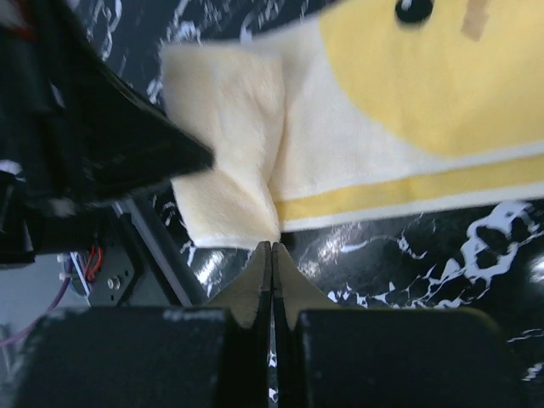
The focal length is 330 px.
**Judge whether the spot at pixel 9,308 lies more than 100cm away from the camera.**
No

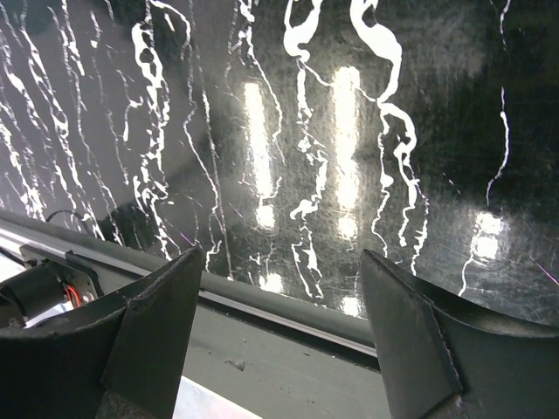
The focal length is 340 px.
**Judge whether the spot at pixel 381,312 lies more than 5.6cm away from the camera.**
Yes

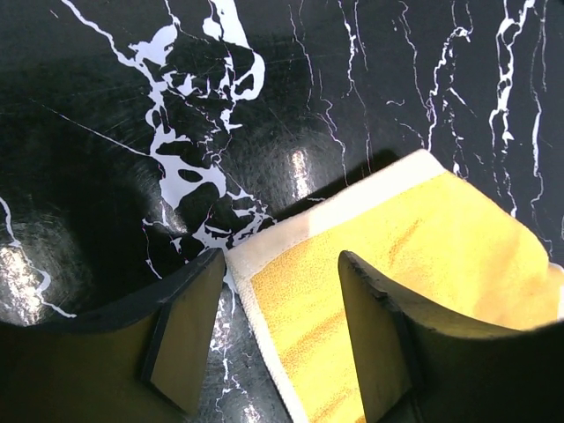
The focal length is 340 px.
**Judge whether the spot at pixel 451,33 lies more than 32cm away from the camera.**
No

